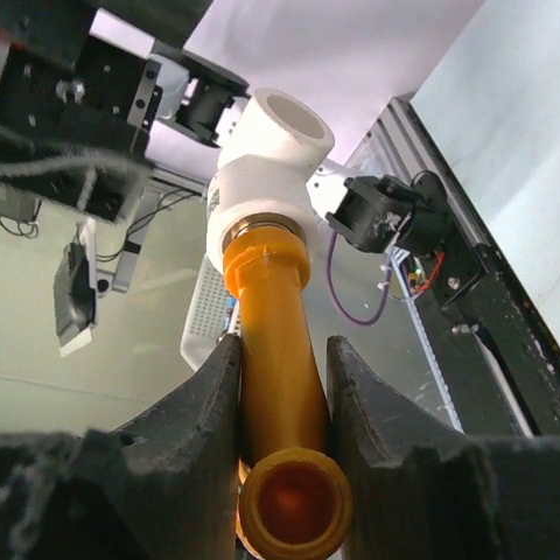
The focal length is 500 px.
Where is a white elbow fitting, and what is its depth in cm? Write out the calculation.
Position in the image: (277, 148)
Edge pixels: (216, 174), (307, 191)
Size in pixels = √((307 - 216)² + (191 - 174)²) = 93 px
Physical size ≈ 3.3 cm
Depth = focal length × physical size / size in pixels = 500 × 3.3 / 93 = 17.7 cm
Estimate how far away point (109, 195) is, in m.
0.288
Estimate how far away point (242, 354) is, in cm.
12.8
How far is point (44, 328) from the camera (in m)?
1.473
